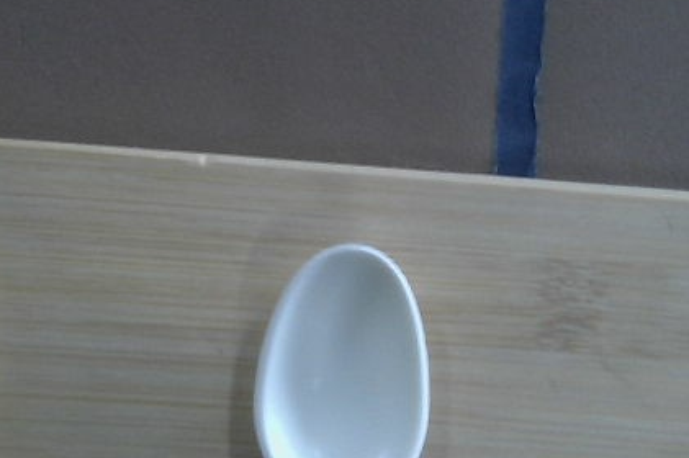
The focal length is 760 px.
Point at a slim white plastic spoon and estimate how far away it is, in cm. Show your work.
Location: (342, 368)
Edges: (261, 444), (421, 444)
Size in pixels = 421 - 261 = 160 px
Actual size ≈ 3.1 cm
Depth = focal length * actual size / size in pixels = 760 * 3.1 / 160 = 14.7 cm
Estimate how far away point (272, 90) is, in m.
0.166
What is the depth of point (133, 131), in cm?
16.5
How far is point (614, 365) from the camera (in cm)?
15.7
